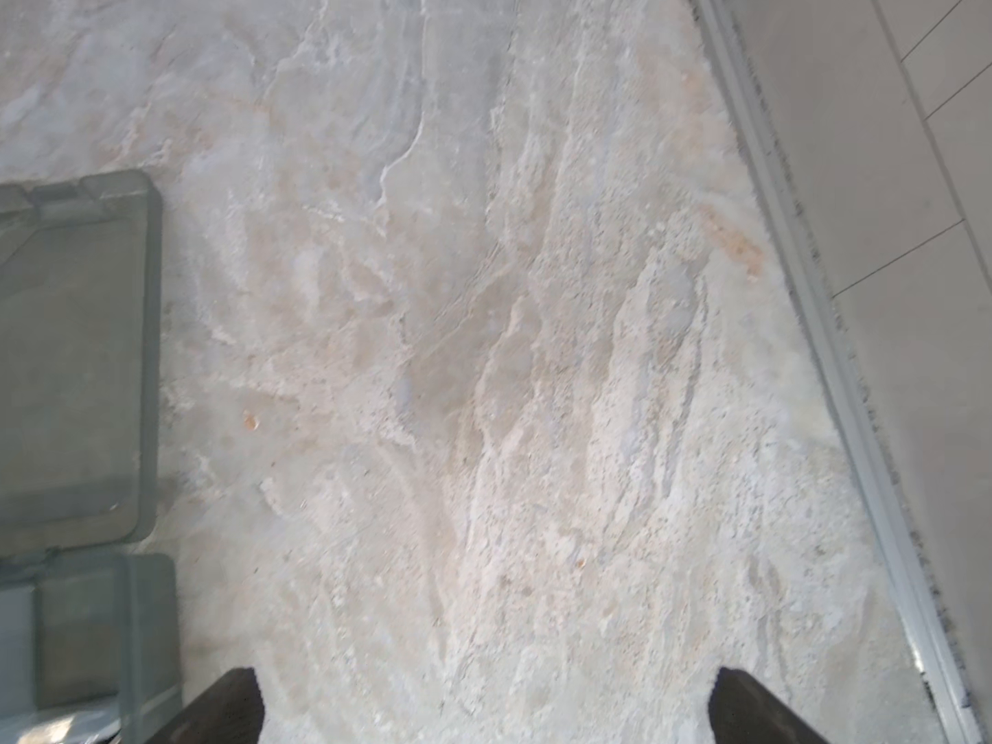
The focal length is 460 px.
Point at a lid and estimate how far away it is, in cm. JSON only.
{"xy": [4, 305], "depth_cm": 26.6}
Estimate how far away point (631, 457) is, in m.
0.273
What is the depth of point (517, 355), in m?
0.279
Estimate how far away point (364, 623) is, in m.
0.249
